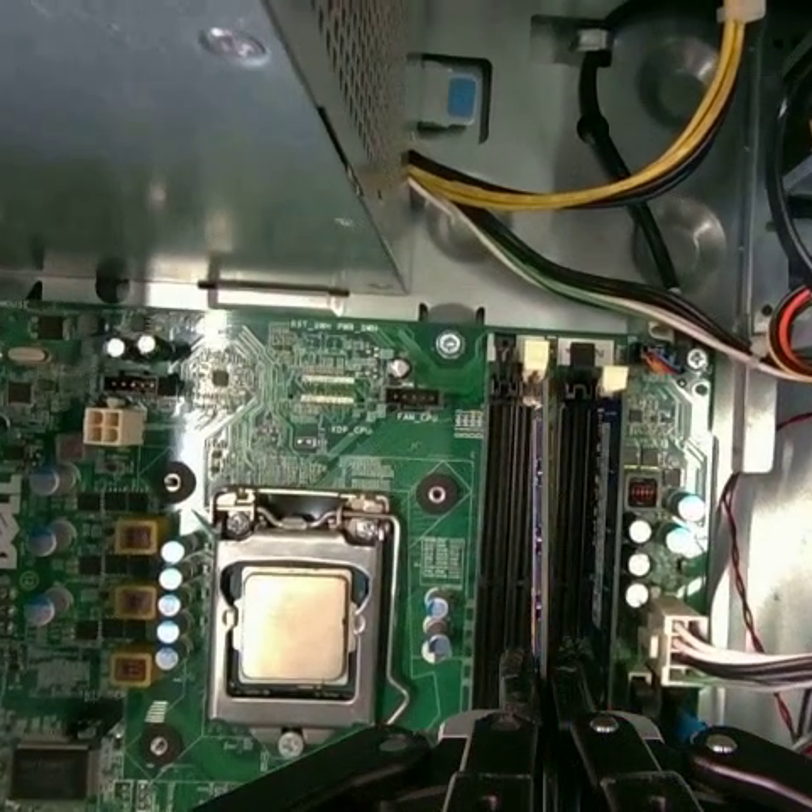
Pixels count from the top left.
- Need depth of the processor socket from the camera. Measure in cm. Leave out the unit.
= 19
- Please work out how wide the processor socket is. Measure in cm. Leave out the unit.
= 3
